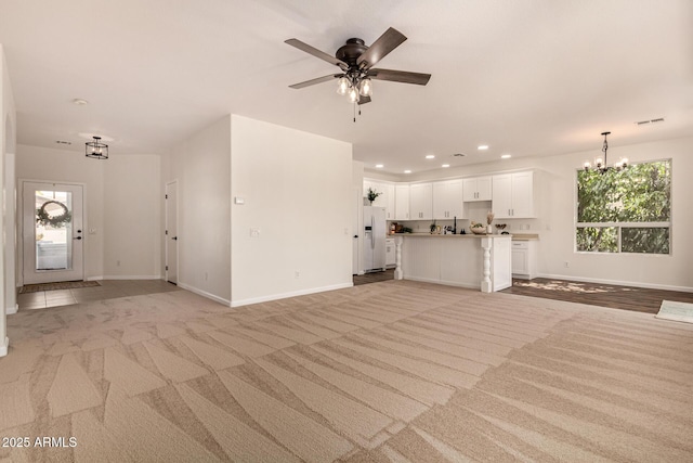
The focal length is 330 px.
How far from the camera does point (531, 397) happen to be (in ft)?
7.23

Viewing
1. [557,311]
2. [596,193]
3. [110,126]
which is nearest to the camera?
[557,311]

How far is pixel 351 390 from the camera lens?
2285 millimetres

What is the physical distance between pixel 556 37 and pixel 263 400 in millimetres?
3681

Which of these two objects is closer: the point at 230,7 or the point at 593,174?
the point at 230,7

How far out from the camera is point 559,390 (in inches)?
90.3

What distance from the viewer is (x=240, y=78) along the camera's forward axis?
143 inches

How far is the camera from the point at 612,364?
2.73 meters

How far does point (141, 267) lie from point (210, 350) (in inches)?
230

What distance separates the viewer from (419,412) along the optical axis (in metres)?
2.02

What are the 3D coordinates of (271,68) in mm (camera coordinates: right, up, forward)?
(-772, 1666, 3402)

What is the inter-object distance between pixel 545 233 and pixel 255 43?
7.34 m

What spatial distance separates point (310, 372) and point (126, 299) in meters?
4.27

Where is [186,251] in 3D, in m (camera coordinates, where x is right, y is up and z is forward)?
(-2.97, -0.36, 6.18)

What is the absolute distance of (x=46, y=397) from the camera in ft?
7.31

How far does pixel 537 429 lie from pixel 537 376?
2.55 feet

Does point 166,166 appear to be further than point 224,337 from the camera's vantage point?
Yes

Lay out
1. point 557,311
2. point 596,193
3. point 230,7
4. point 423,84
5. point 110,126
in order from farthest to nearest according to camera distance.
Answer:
point 596,193
point 110,126
point 557,311
point 423,84
point 230,7

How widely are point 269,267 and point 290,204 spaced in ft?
3.59

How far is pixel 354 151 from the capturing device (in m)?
7.05

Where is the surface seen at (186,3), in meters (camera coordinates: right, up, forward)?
(-1.17, 1.66, 2.43)

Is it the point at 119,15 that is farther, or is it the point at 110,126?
the point at 110,126

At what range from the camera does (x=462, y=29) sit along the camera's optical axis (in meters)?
2.71
